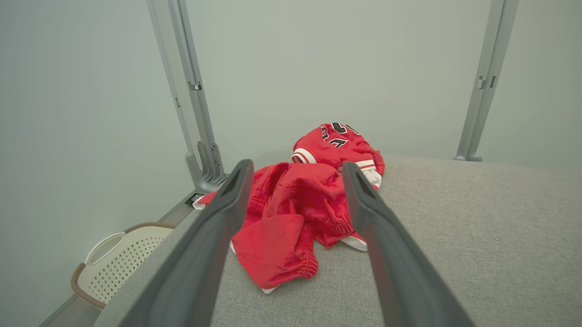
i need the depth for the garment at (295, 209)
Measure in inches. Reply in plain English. The garment at (295, 209) appears at a camera distance of 10.8 inches.
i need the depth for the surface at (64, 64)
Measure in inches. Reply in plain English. The surface at (64, 64) appears at a camera distance of 18.4 inches.
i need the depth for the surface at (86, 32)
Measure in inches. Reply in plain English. The surface at (86, 32) appears at a camera distance of 19.7 inches.
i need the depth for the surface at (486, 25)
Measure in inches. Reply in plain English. The surface at (486, 25) appears at a camera distance of 22.1 inches.
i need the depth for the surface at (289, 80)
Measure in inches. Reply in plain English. The surface at (289, 80) appears at a camera distance of 29.9 inches.
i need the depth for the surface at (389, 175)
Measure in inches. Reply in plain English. The surface at (389, 175) appears at a camera distance of 15.9 inches.
